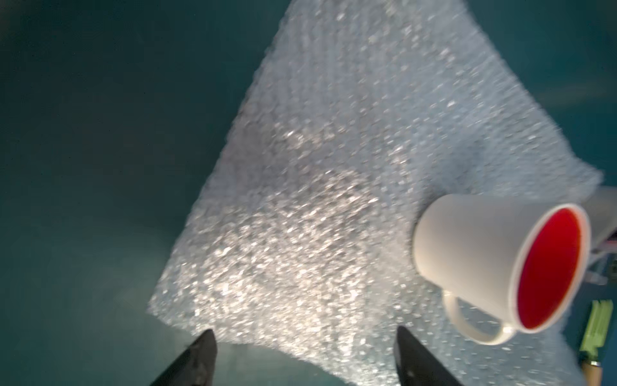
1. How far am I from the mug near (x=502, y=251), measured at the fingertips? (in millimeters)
128 millimeters
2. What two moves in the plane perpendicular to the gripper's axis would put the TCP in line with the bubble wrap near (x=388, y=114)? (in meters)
0.066 meters right, 0.066 meters up
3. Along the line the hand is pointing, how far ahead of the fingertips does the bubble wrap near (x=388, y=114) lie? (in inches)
4.7 inches
